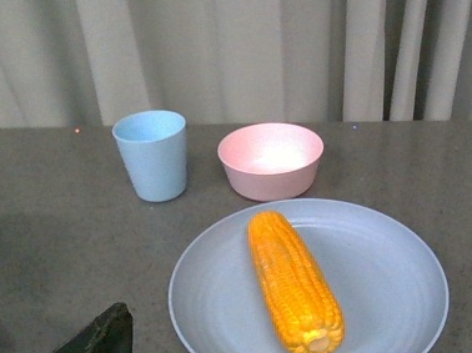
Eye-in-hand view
[request] Range to the corn in inches? Tell me briefly.
[reply] It's 13.8 in away.
